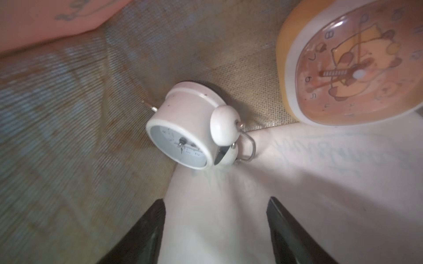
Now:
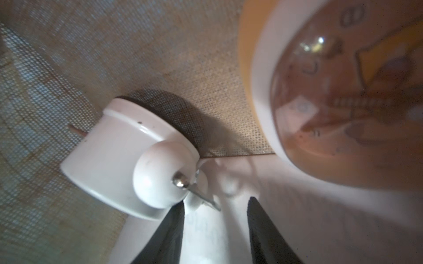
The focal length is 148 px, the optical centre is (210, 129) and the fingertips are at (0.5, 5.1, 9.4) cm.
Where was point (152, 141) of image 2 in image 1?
[213, 107]
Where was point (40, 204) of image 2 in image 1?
[120, 157]
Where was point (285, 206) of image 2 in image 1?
[294, 154]
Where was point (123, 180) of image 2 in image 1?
[200, 126]
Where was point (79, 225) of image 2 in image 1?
[143, 177]
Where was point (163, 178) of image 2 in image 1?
[229, 123]
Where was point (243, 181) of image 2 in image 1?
[263, 144]
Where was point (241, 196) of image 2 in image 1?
[263, 154]
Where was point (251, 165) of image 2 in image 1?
[268, 132]
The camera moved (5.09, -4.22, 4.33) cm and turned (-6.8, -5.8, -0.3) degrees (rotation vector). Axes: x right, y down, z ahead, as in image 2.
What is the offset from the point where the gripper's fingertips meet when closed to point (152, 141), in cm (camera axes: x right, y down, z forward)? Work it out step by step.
Same point in image 1: (213, 107)
Lens distortion: small
With the camera's turn undone = (213, 107) rotated by (6.8, 5.8, 0.3) degrees = (229, 88)
Shift in x = 229 - 152 = 77 px
Pixels from centre = 229 - 210 = 19 px
Depth = (focal length · move right - pixels from centre · move ahead) / shift = (148 · 5.09 - 19 · 4.33) / 77 = (753.32 - 82.27) / 77 = 671.05 / 77 = 8.7 cm
Right of the camera = (x - centre x) · depth / focal length = (152 - 210) · 8.7 / 148 = -3.4 cm
Down from the camera = (y - centre y) · depth / focal length = (141 - 129) · 8.7 / 148 = 0.7 cm
Offset = (right, down, depth) - fingertips = (-3.4, 0.7, 8.7) - (0.5, 5.1, 9.4) = (-3.9, -4.4, -0.7) cm
Between the fingers? no
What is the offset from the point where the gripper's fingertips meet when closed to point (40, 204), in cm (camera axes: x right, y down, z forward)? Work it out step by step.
Same point in image 1: (120, 157)
Lens distortion: small
With the camera's turn undone = (120, 157) rotated by (6.8, 5.8, 0.3) degrees = (140, 138)
Shift in x = 140 - 40 = 100 px
Pixels from centre = 140 - 210 = -70 px
Depth = (focal length · move right - pixels from centre · move ahead) / shift = (148 · 5.09 - (-70) · 4.33) / 100 = (753.32 - (-303.1)) / 100 = 1056.42 / 100 = 10.6 cm
Right of the camera ≈ -12.2 cm
Down from the camera ≈ 5.0 cm
Offset = (right, down, depth) - fingertips = (-12.2, 5.0, 10.6) - (0.5, 5.1, 9.4) = (-12.7, -0.1, 1.2) cm
Between the fingers? no
